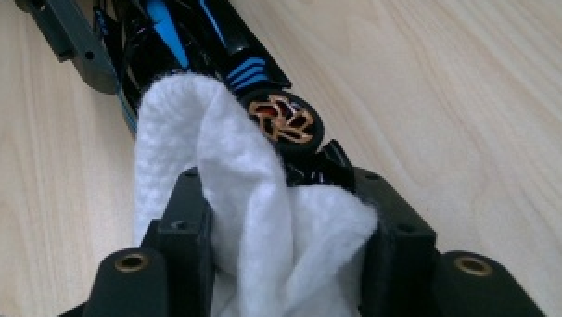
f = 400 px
Compute the depth of the spot at (303,50) in camera coordinates.
Answer: about 19.5 cm
Which object lies further away from the lens, the spot at (364,154) or the white cloth @ (253,223)?
Answer: the spot at (364,154)
Which is farther out, the spot at (76,36) or the spot at (293,316)?
Answer: the spot at (76,36)
Now find how far the white cloth @ (253,223) is from the spot at (76,36).
Answer: about 10.4 cm
Which sits further from the lens, the spot at (41,8) or the spot at (275,136)?
Answer: the spot at (41,8)
Depth estimate for the spot at (299,238), please.
Answer: about 8.4 cm
Give me the direct distance from the spot at (275,136) to the spot at (293,316).
Answer: about 4.4 cm
